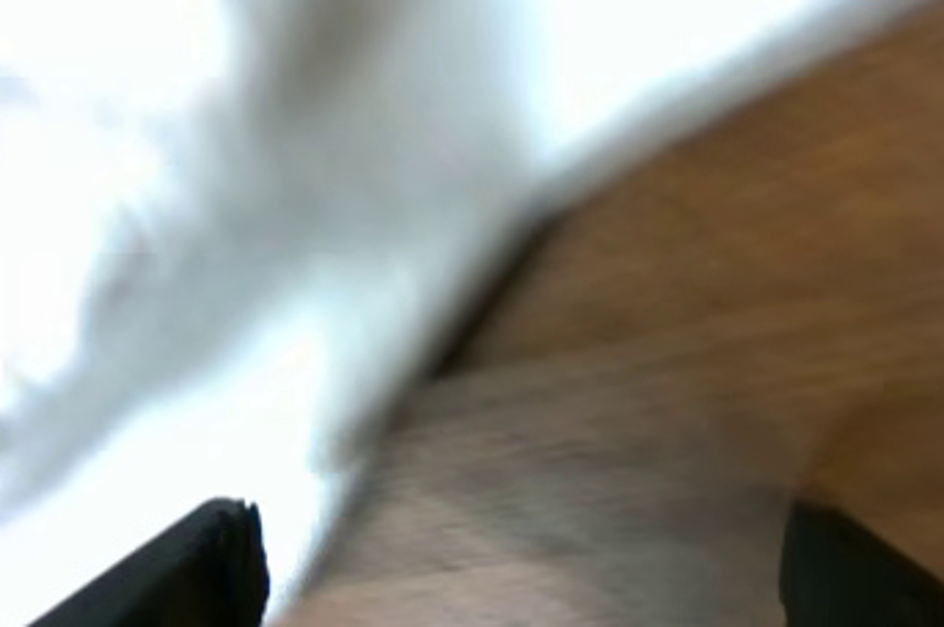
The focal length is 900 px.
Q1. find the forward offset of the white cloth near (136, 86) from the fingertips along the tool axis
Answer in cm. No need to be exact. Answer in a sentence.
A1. The gripper's remaining advance to be level with the white cloth near (136, 86) is 4 cm.

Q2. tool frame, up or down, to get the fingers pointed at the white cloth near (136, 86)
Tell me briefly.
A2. Shift up.

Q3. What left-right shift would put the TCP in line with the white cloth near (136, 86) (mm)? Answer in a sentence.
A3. The left/right gap between the gripper fingers and the white cloth near (136, 86) measures 51 mm left.

